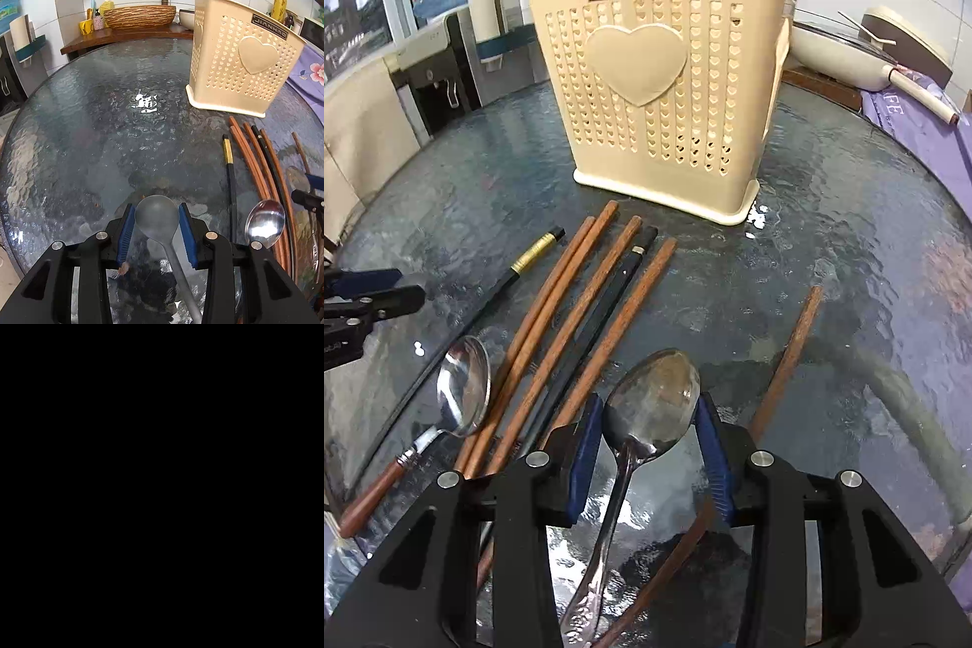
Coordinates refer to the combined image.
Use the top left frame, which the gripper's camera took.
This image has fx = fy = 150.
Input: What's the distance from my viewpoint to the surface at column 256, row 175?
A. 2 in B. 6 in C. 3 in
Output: B. 6 in
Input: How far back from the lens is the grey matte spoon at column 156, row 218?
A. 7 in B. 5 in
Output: B. 5 in
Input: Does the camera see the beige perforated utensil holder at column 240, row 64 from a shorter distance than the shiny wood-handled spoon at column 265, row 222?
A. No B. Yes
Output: A. No
